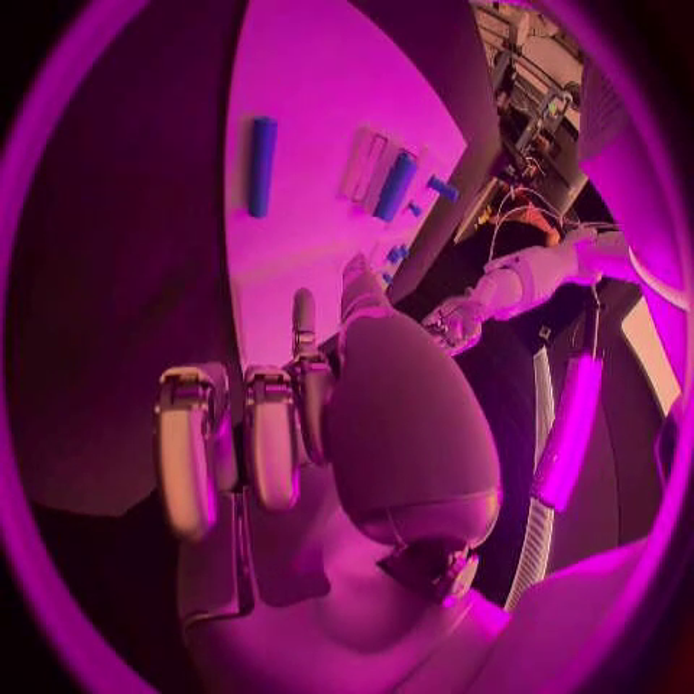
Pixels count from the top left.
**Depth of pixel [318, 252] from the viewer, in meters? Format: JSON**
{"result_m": 0.201}

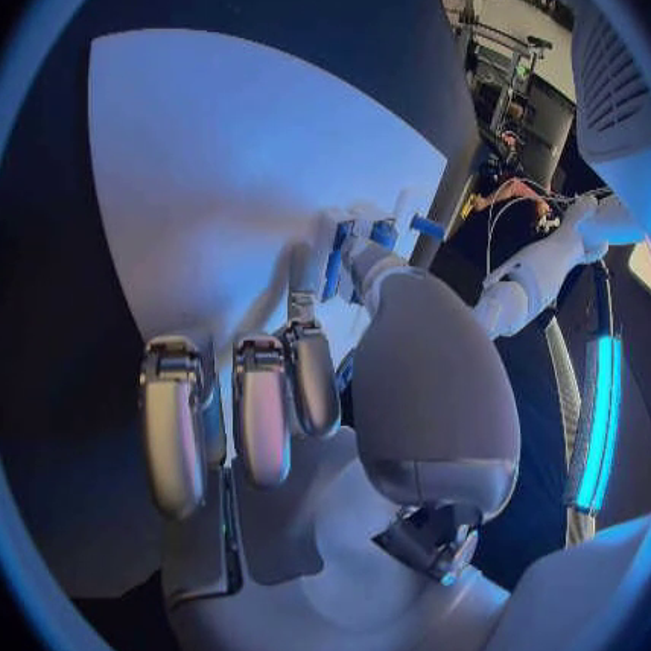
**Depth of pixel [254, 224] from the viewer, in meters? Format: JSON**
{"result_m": 0.091}

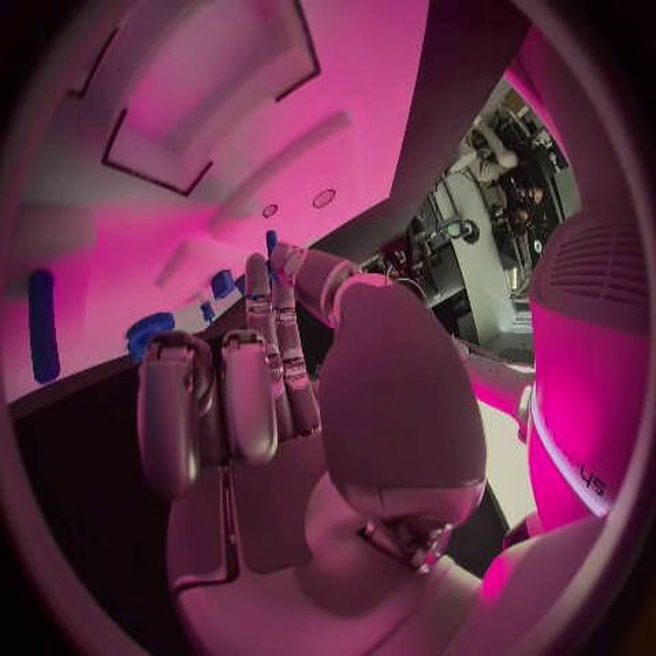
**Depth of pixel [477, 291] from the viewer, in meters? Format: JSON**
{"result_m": 2.152}

